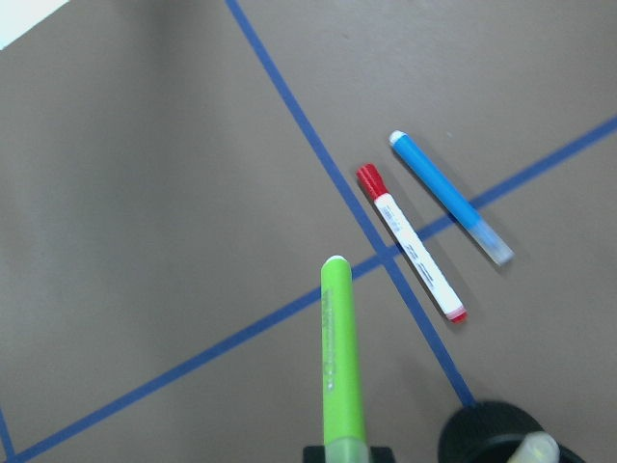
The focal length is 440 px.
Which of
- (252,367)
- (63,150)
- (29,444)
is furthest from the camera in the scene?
(63,150)

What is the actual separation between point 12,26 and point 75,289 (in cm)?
32.0

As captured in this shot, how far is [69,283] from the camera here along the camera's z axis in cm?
42.9

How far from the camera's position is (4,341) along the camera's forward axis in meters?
0.43

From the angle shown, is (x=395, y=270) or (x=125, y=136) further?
(x=125, y=136)

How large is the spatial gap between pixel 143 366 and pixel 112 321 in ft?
0.17

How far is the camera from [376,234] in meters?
0.37

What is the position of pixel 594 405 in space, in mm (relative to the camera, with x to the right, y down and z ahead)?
(201, 124, 311)

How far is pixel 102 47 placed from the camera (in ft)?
1.54

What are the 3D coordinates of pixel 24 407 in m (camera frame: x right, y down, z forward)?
(-0.268, 0.167, 0.417)

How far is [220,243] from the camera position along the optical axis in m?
0.40

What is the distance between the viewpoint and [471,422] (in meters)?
0.31

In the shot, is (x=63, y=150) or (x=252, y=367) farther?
(x=63, y=150)

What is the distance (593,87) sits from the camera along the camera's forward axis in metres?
0.35

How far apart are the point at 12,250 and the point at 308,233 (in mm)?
311

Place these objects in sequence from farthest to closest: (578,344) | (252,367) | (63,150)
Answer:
(63,150) > (252,367) > (578,344)

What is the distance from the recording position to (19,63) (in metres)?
0.49

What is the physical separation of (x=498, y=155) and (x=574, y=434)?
21.1cm

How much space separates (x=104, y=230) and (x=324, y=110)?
239 mm

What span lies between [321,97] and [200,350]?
0.815ft

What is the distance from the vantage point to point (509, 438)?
0.29 meters

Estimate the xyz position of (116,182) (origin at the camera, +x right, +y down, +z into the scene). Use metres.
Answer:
(-0.189, -0.046, 0.437)

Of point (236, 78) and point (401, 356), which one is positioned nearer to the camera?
point (401, 356)
